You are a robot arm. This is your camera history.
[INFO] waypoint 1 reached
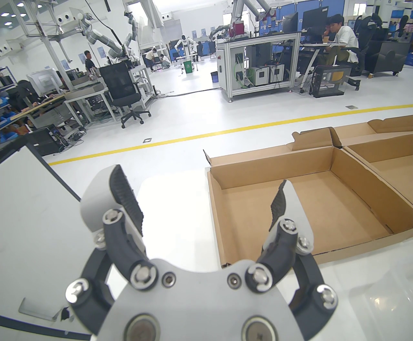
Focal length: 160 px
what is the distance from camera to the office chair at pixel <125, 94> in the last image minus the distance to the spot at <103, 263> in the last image 2.70 m
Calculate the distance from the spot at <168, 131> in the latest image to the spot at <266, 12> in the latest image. 2.52 m
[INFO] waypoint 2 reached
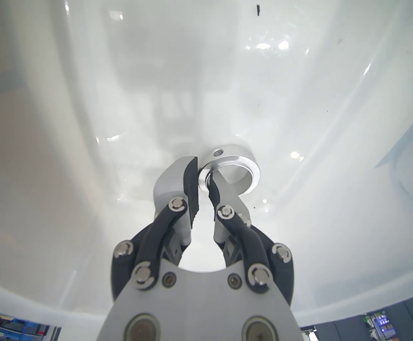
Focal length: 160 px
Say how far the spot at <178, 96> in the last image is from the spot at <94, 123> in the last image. 0.06 m
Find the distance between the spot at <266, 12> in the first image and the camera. 2.32 m
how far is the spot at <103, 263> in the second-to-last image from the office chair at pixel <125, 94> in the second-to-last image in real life 3.36 m
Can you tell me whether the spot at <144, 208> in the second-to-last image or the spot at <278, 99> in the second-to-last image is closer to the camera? The spot at <144, 208> in the second-to-last image
